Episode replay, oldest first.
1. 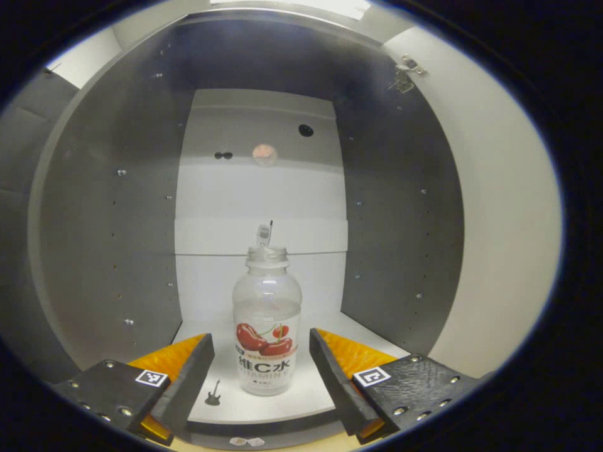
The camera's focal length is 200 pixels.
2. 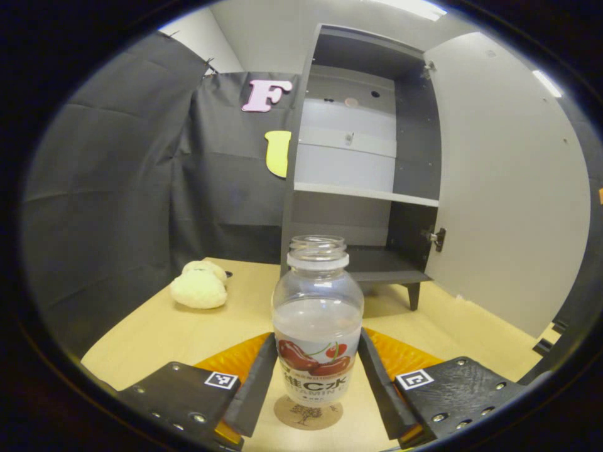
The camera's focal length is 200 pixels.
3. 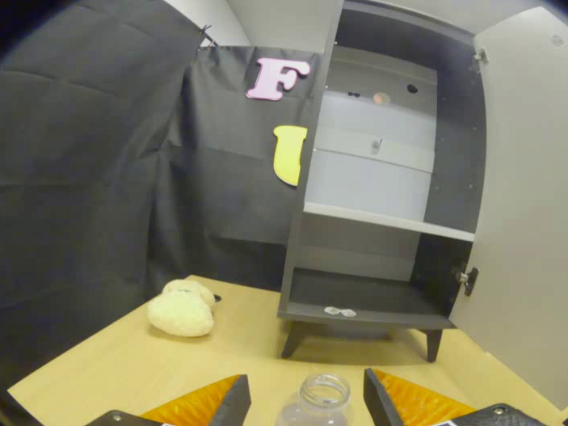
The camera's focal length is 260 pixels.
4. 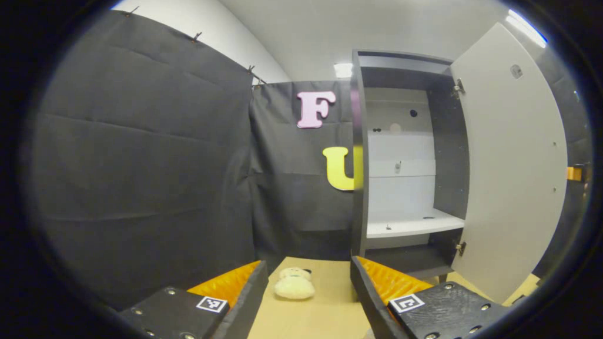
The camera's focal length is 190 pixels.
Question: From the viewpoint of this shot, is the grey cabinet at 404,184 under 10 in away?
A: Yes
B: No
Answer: B: No

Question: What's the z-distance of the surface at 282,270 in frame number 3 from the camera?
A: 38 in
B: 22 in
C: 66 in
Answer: A: 38 in

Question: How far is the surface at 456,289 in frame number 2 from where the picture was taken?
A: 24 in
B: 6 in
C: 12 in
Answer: C: 12 in

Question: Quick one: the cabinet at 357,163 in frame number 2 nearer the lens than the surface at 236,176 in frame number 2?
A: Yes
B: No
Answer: A: Yes

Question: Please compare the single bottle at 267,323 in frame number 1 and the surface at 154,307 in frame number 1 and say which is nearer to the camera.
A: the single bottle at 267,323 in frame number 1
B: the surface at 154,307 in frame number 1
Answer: A: the single bottle at 267,323 in frame number 1

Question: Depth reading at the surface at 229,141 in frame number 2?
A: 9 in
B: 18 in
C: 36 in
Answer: C: 36 in

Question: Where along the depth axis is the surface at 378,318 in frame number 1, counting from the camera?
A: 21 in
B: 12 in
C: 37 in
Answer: B: 12 in

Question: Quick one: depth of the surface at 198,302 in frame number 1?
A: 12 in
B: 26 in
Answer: A: 12 in

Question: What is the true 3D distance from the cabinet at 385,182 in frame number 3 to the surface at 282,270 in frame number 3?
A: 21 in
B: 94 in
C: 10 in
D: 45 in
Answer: A: 21 in

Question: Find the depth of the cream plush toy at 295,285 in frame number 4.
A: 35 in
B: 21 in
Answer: B: 21 in

